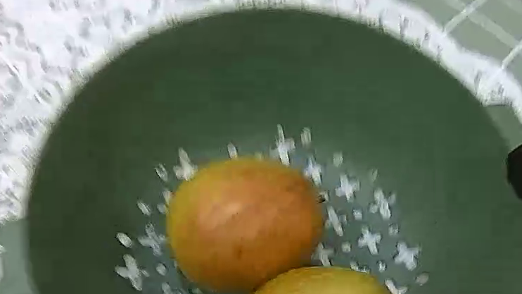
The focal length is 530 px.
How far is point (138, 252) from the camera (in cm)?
24.7
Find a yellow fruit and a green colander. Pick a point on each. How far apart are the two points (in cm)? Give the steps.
Yellow fruit: pixel (246, 219), depth ~ 20.8 cm
Green colander: pixel (402, 156), depth ~ 26.5 cm
Difference across the image ~ 7.9 cm
Depth difference = 26.5 - 20.8 = 5.7 cm
Straight-line distance = sqrt(difference across the image**2 + depth difference**2) = sqrt(7.9**2 + 5.7**2) = 9.7 cm
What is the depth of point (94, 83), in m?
0.197
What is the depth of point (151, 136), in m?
0.241
